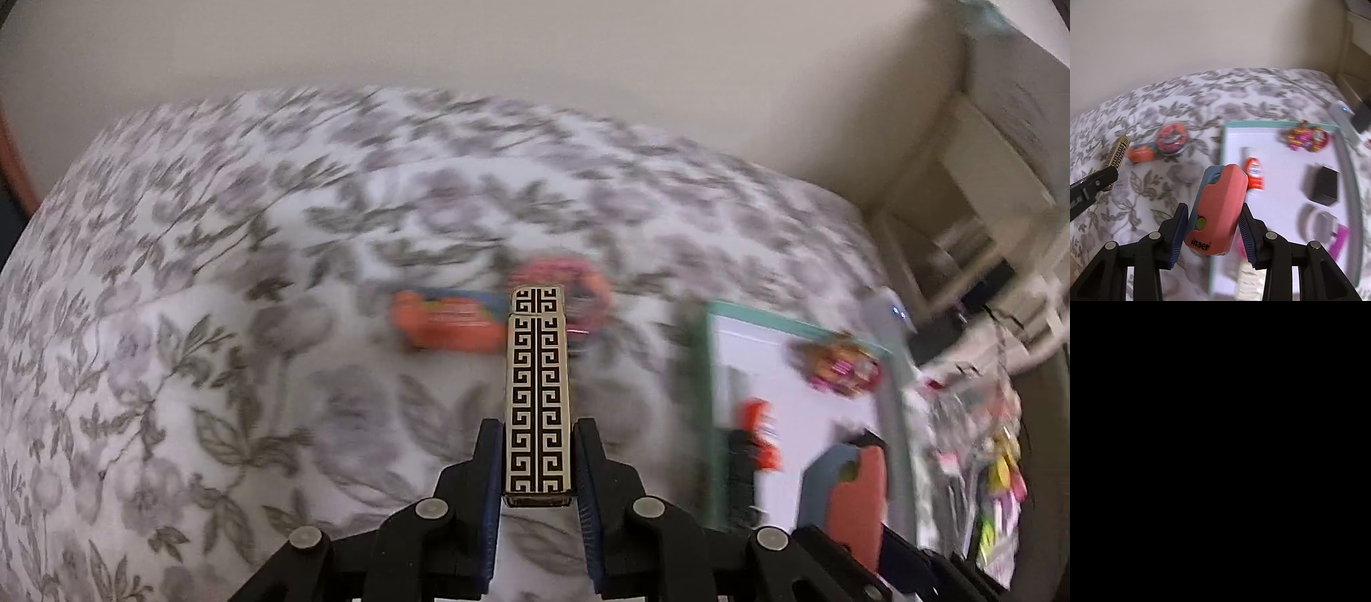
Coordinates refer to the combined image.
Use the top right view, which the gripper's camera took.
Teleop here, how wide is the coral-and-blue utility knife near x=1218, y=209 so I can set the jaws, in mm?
About 34mm.
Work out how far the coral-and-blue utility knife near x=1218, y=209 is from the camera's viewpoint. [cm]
10.0cm from the camera.
